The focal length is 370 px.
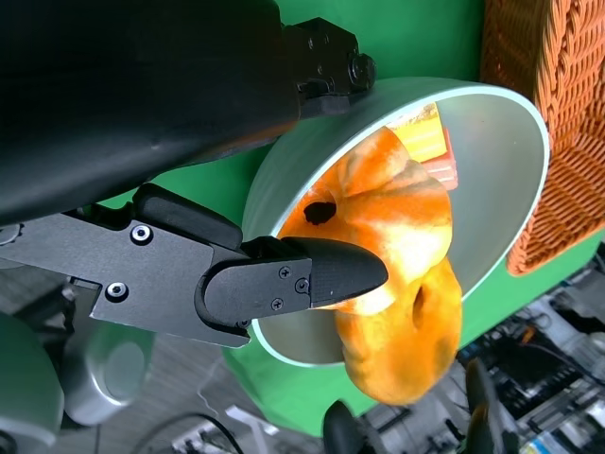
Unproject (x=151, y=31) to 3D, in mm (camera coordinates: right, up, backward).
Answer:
(-30, 38, -71)

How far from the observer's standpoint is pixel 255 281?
119 millimetres

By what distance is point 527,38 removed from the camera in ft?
0.692

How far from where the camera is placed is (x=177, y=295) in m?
0.106

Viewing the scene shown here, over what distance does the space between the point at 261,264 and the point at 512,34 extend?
8.51 inches

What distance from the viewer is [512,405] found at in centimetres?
282.1

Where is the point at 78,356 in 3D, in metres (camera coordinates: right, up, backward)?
(-0.222, -0.124, -0.355)

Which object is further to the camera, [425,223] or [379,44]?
[379,44]

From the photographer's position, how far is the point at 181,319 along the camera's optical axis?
10.8 centimetres

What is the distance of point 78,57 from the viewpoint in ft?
0.207

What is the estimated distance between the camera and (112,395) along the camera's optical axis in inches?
14.41

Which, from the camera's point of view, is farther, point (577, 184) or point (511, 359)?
point (511, 359)

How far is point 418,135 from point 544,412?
347.7 centimetres

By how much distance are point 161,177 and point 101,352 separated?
0.238 meters

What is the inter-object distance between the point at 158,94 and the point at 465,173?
0.250 metres

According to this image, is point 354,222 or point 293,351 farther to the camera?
point 293,351

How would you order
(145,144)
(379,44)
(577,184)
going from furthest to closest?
(577,184) → (379,44) → (145,144)

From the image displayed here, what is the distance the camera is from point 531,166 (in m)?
0.229

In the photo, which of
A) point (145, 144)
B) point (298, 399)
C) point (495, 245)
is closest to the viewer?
point (145, 144)

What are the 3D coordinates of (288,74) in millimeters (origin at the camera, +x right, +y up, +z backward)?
(-5, 41, -98)

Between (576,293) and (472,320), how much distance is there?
3.184 metres

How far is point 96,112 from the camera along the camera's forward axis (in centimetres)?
6.5

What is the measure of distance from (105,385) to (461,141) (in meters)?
0.385
